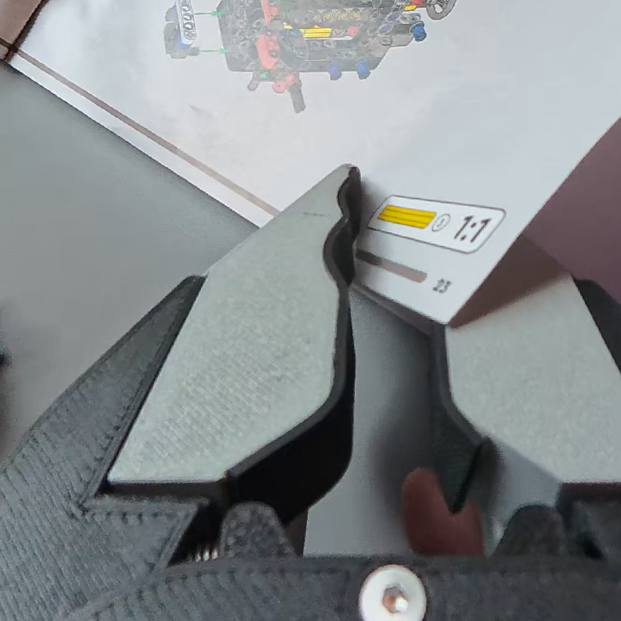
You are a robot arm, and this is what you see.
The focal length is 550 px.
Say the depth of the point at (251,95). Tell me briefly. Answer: Maybe 181mm.
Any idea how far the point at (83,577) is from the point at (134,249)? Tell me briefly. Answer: About 148mm, straight-line.
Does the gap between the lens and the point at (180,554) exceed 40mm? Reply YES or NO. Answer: YES
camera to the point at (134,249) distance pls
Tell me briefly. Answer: Roughly 198mm from the viewpoint.
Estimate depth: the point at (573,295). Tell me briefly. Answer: Somewhere near 87mm.
